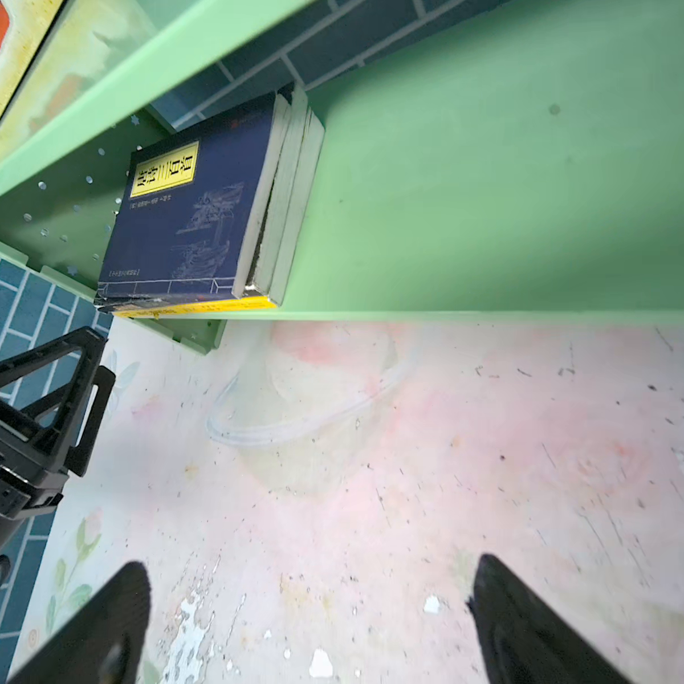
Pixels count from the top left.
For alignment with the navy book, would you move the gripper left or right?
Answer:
left
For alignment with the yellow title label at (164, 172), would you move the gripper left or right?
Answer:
left
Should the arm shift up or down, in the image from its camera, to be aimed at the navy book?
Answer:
up
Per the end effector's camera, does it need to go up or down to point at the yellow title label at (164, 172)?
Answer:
up
